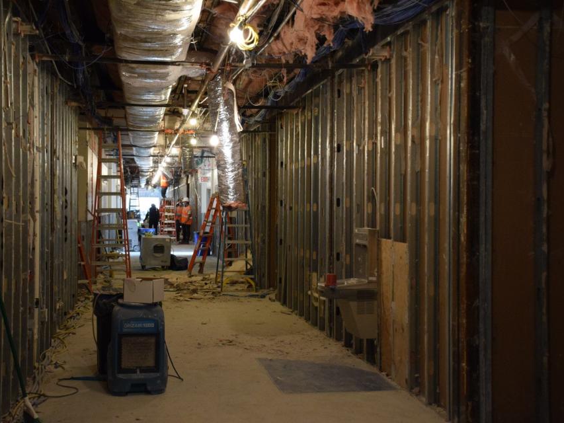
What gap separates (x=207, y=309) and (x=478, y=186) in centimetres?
546

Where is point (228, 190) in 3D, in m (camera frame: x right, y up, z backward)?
(-0.75, 0.30, -7.87)

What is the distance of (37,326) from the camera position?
5222 mm

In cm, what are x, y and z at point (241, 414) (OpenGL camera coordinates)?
(-31, -154, -424)

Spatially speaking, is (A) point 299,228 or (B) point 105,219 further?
(B) point 105,219

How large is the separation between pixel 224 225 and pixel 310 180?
129 inches

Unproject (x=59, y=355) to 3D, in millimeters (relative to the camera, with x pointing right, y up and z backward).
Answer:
(-2324, -1512, -5831)

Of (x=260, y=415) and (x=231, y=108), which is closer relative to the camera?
(x=260, y=415)

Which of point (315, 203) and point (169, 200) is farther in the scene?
point (169, 200)

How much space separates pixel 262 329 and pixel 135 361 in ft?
8.96

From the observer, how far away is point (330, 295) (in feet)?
16.9

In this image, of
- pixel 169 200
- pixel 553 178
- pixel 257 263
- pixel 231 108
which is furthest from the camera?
pixel 169 200

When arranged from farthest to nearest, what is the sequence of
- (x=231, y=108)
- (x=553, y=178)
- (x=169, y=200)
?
(x=169, y=200) → (x=231, y=108) → (x=553, y=178)

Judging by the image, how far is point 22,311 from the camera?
4.58 m

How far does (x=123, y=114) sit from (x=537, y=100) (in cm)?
966

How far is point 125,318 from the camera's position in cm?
469

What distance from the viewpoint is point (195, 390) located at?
15.8 ft

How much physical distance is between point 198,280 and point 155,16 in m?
7.28

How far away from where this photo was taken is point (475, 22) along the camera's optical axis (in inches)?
153

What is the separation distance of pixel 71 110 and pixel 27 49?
3091 millimetres

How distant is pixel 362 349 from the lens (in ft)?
19.3

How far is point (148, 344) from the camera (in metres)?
4.72

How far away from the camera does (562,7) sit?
3.83 metres
